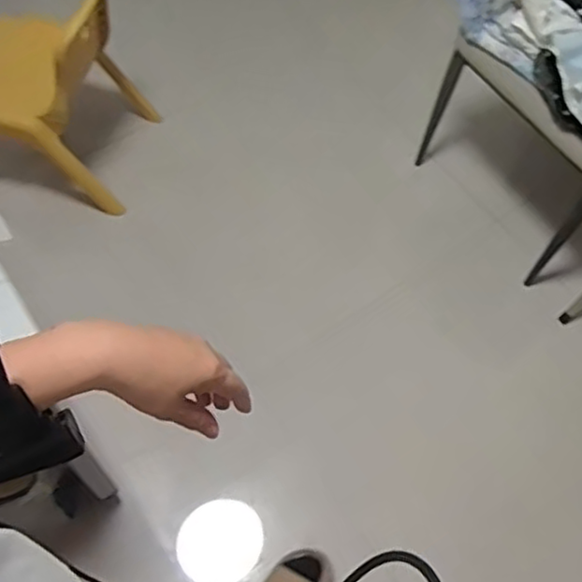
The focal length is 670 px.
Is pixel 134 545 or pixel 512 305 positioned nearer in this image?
pixel 134 545

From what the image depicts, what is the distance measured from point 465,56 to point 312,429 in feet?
3.26

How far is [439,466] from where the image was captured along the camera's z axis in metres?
1.75

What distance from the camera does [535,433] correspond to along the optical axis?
5.540 feet

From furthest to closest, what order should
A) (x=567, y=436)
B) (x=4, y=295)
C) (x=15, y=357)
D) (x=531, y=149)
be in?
(x=531, y=149), (x=567, y=436), (x=4, y=295), (x=15, y=357)

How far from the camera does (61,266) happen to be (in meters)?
2.11

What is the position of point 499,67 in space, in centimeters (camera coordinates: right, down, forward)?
(47.2, -50.6, 151.4)

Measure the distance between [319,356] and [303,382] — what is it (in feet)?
0.27

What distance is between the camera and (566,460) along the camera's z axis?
1.64 meters

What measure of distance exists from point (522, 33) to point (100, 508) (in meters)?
1.34

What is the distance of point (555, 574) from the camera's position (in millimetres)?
1568

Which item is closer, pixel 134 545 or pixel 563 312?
pixel 134 545

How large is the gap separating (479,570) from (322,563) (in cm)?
55.6

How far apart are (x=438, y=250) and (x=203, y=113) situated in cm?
82.6

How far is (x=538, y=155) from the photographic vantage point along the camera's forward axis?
1.81 m

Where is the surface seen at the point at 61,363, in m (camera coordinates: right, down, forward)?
(-0.147, 0.046, 0.434)

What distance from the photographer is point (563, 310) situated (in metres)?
1.67

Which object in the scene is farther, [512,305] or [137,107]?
[137,107]

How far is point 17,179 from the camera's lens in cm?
183.3

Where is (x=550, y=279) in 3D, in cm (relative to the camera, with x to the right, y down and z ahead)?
(66.3, -3.0, 170.5)

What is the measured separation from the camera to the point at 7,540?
1.127ft

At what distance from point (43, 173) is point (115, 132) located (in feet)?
0.89

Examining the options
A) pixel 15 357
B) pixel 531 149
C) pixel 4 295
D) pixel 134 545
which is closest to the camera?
pixel 15 357
